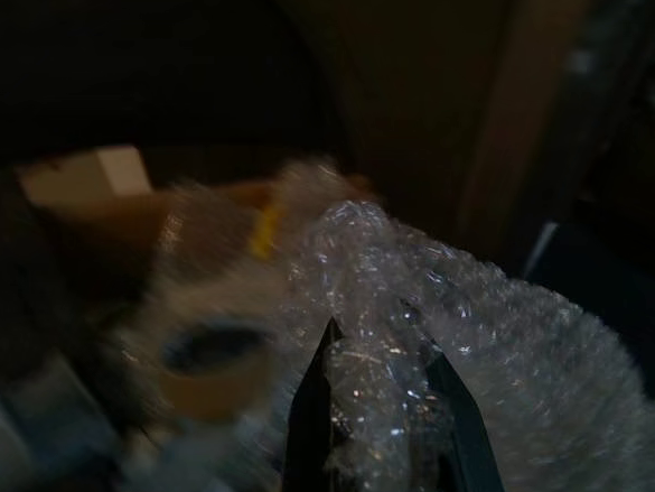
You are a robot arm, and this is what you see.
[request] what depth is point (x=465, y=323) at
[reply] 0.12 m
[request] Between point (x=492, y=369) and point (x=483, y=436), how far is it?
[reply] 0.05 m
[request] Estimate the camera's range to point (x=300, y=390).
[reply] 0.08 m
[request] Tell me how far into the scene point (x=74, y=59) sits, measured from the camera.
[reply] 0.45 m
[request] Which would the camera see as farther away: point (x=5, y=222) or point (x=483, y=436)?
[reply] Point (x=5, y=222)
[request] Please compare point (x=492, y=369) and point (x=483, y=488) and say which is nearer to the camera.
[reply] Point (x=483, y=488)
